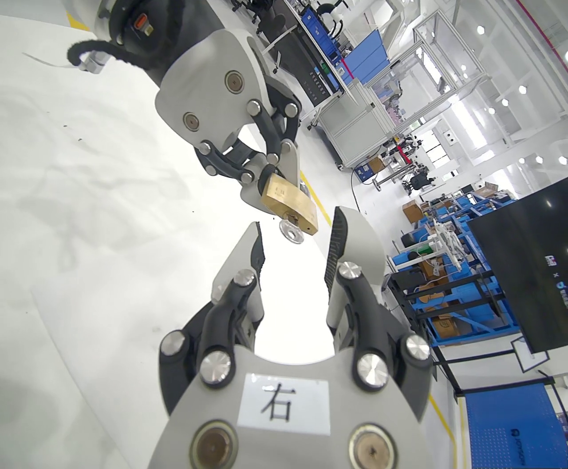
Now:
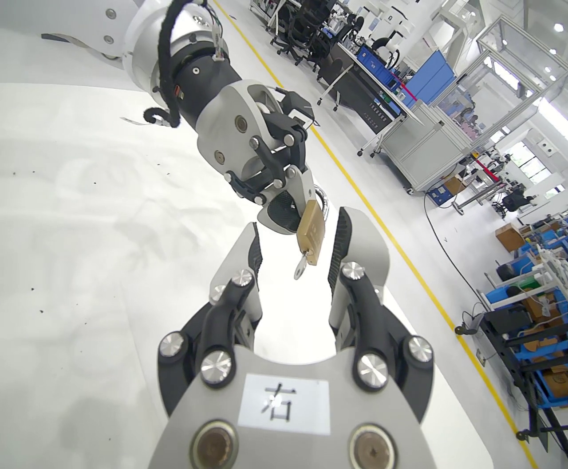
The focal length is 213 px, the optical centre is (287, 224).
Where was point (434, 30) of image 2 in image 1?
[375, 7]
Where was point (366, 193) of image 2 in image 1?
[302, 166]
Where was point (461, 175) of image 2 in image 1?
[382, 155]
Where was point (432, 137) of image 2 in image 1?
[363, 117]
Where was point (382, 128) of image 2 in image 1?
[321, 101]
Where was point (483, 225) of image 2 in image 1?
[394, 200]
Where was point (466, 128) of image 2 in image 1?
[392, 113]
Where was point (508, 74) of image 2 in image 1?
[433, 68]
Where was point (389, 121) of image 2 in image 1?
[328, 94]
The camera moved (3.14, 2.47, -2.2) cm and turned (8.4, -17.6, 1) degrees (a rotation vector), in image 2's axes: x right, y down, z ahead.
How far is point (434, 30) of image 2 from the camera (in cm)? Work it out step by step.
Match in image 1: (375, 7)
Lens distortion: too large to triangulate
Estimated depth ~ 472.8 cm
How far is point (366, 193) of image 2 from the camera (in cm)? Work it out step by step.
Match in image 1: (302, 166)
Lens distortion: small
With the camera's turn undone = (302, 166) rotated by (-8.4, 17.6, -1) degrees = (369, 195)
Parallax in x = 369 - 366 = 3 px, too small to triangulate
Estimated depth ~ 241.0 cm
